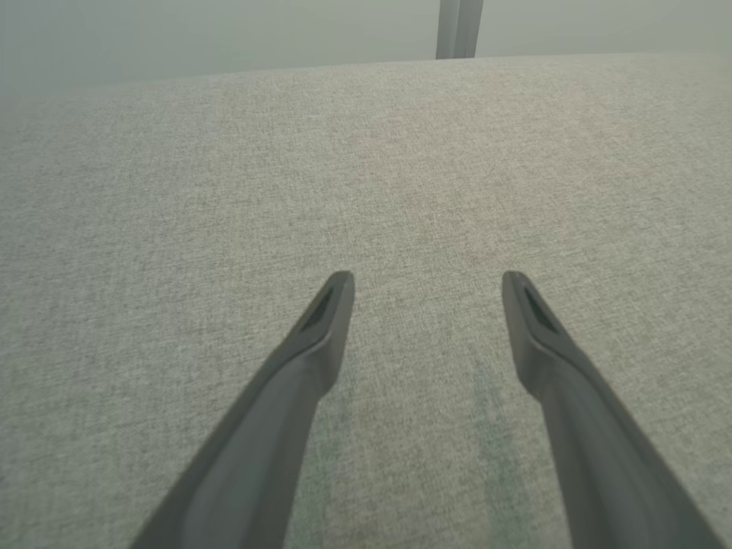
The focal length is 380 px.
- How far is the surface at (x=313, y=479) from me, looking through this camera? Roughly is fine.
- 0.11 m
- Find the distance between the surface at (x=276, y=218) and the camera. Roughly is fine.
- 0.18 m
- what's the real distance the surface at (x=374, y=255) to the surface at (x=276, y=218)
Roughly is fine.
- 0.05 m
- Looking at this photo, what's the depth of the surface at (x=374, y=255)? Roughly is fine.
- 0.16 m
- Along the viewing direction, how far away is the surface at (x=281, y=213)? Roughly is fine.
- 0.18 m
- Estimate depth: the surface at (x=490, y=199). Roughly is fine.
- 0.18 m
